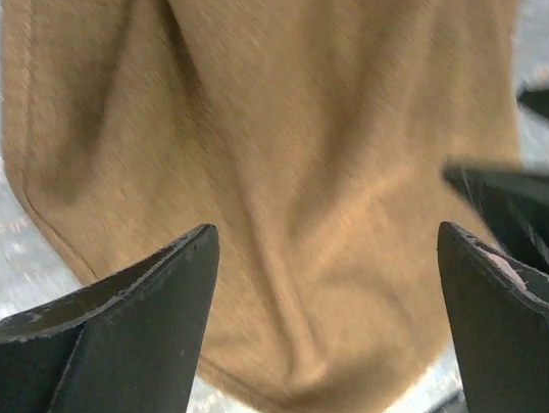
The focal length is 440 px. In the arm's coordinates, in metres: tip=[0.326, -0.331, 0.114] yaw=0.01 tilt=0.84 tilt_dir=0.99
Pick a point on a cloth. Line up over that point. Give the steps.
Cloth: at (256, 76)
Spot straight below the gripper: (223, 178)
Error right in the image ~ 0.022 m
Error up in the image ~ 0.053 m
Image right, in the arm's axes = (cos(yaw), sin(yaw)) = (cos(0.01), sin(0.01)) = (1.000, 0.010)
Image up, in the arm's axes = (-sin(yaw), cos(yaw)) = (-0.010, 1.000)
Move = error right * image right + error up * image up = 0.022 * (1.000, 0.010) + 0.053 * (-0.010, 1.000) = (0.021, 0.053) m
Target = tip + move = (0.326, -0.331) + (0.021, 0.053) = (0.347, -0.278) m
Length of the move = sqrt(0.021**2 + 0.053**2) = 0.057 m
Already lined up (within 0.02 m)? 0.057 >= 0.02, so no
